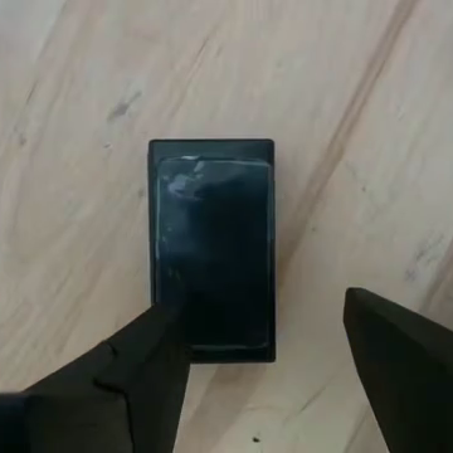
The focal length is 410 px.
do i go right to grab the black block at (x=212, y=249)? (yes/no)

No

